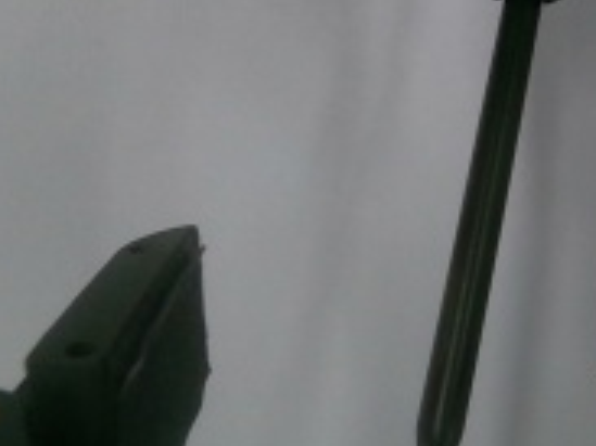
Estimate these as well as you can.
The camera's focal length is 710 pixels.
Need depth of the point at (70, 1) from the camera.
around 22.7 cm
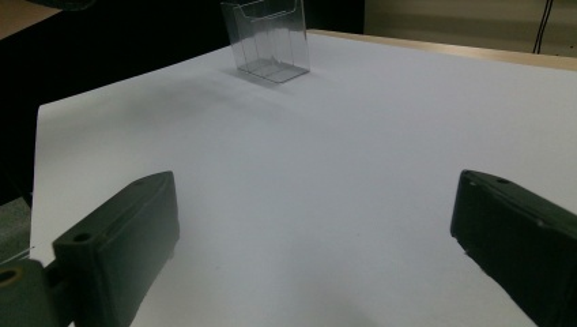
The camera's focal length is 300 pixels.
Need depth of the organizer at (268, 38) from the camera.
around 37.2 cm
